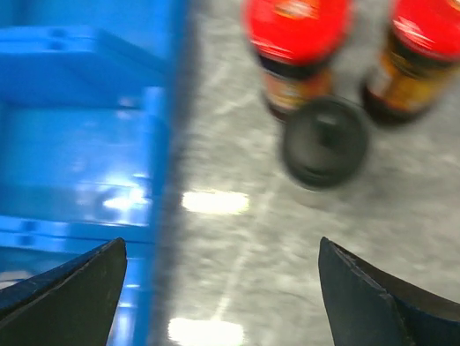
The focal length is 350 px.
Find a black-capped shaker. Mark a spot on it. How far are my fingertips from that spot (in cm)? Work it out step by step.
Where the fingertips would meet: at (220, 249), depth ~ 14.9 cm
Black-capped shaker: at (325, 142), depth ~ 22.3 cm
Ahead = object depth - fingertip depth = 22.3 - 14.9 = 7.4 cm
Right of the fingertips ~ 6.5 cm
Down from the fingertips ~ -6.0 cm
Total distance = sqrt(ahead**2 + right**2 + down**2) = sqrt(7.4**2 + 6.5**2 + (-6.0)**2) = 11.5 cm
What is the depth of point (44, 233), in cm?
25.2
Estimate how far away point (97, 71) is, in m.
0.302
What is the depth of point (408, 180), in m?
0.315
